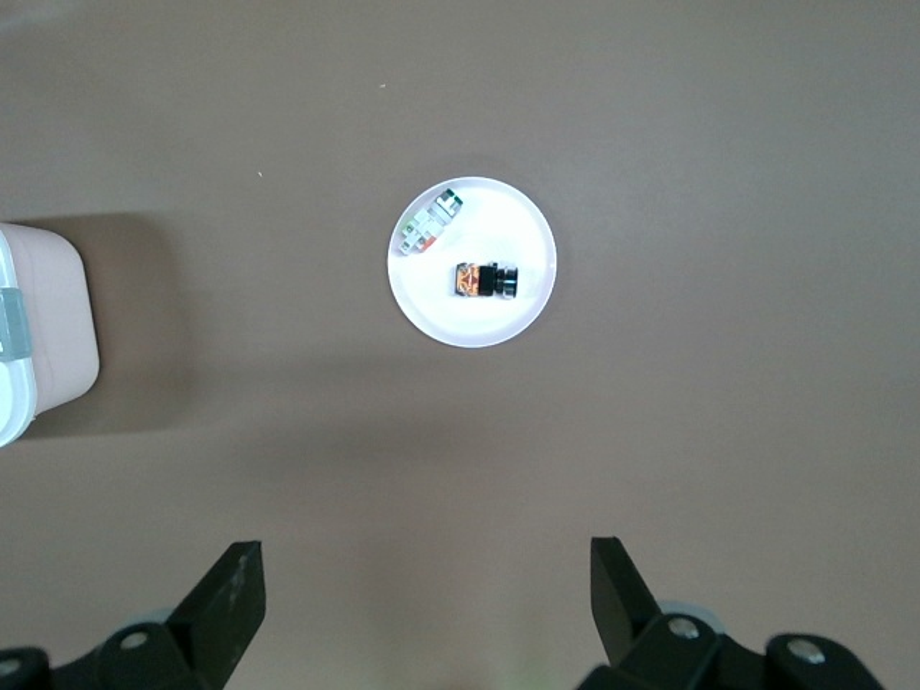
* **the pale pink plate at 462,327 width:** 18.6cm
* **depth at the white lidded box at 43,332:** 55.0cm
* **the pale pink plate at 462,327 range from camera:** 63.2cm
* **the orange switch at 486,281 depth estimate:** 60.7cm
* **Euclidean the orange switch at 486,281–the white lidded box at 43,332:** 45.2cm
